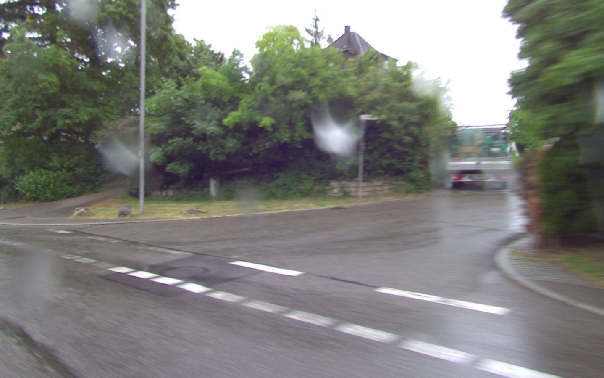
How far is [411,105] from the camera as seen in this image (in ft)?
49.7

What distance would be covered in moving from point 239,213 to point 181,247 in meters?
4.97

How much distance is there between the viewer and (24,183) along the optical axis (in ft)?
69.1

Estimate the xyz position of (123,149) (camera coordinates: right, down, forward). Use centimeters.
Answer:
(-800, -173, 1853)

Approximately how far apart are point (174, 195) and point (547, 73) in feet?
54.5

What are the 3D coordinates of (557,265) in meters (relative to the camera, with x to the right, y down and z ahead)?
(3.87, 1.13, 6.47)

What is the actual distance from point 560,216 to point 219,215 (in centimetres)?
1030

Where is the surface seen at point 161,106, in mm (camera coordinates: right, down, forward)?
(-5697, -3247, 16848)

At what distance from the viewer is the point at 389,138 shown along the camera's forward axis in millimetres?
15191

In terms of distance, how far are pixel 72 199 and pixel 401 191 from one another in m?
17.0

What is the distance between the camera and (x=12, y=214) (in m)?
19.8

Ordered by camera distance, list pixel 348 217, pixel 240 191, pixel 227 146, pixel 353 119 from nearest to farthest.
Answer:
pixel 348 217
pixel 353 119
pixel 227 146
pixel 240 191

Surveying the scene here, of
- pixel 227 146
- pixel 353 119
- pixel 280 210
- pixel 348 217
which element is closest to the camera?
pixel 348 217

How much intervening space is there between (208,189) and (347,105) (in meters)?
7.29

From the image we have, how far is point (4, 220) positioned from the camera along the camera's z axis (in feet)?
58.1

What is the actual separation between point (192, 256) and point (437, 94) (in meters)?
11.9

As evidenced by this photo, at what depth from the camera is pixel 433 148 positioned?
1771cm

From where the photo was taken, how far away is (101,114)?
21.4m

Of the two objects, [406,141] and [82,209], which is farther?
[82,209]

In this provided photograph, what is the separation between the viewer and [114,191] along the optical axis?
2307 centimetres

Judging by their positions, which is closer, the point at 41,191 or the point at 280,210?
the point at 280,210

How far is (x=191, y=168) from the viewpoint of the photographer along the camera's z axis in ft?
59.2
